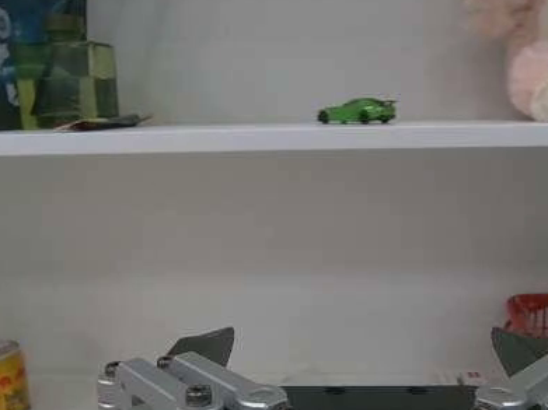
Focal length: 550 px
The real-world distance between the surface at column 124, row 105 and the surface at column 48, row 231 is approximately 0.201m.
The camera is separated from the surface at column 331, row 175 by 0.702m.
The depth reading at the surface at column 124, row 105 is 0.723m.
